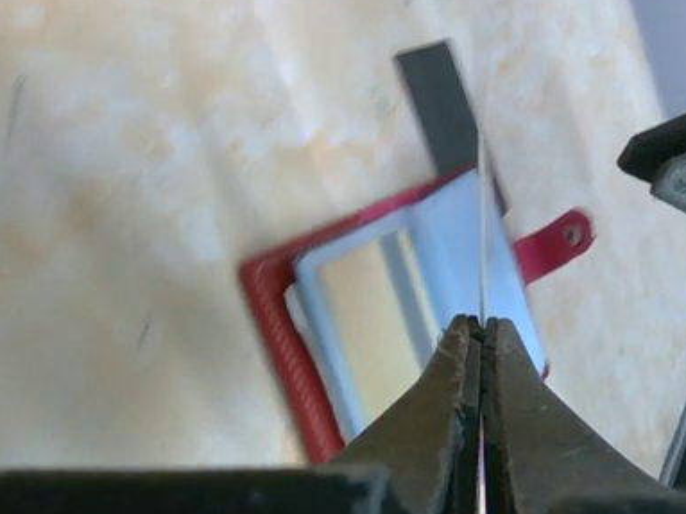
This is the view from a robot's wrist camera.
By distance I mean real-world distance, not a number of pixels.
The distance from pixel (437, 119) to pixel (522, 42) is 0.126 m.
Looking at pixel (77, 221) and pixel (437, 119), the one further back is pixel (437, 119).
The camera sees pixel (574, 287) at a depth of 0.411 m.
